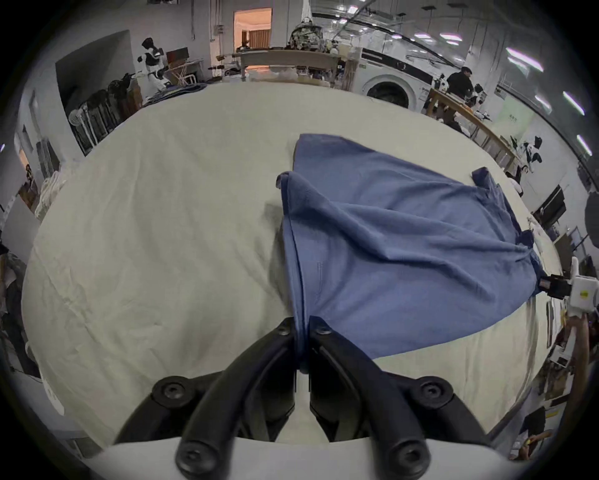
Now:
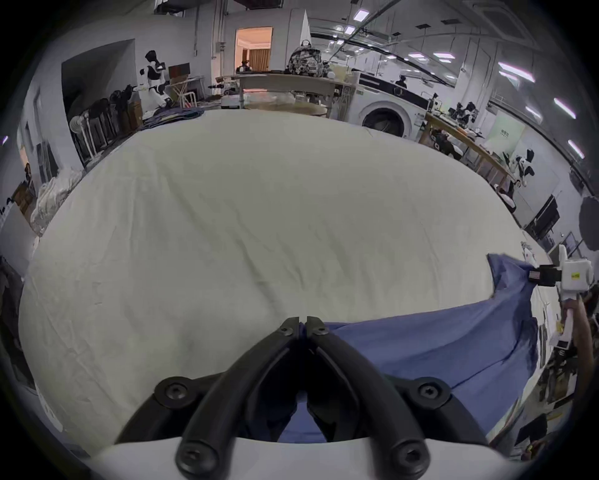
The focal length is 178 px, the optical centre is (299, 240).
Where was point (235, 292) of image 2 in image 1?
[238, 218]
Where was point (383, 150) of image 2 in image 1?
[386, 116]
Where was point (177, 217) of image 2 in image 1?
[184, 164]
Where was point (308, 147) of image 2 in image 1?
[311, 109]
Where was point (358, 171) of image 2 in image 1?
[360, 128]
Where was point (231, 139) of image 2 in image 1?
[235, 104]
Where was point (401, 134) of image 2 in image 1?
[406, 107]
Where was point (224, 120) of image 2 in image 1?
[228, 91]
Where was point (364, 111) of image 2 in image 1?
[368, 84]
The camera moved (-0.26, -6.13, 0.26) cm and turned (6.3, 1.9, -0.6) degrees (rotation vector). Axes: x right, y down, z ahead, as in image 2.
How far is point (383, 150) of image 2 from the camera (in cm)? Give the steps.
Match in image 1: (386, 116)
Lens distortion: too large to triangulate
Depth: about 51.3 cm
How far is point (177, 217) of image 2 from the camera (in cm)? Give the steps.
Match in image 1: (184, 164)
Lens distortion: too large to triangulate
Depth: about 22.8 cm
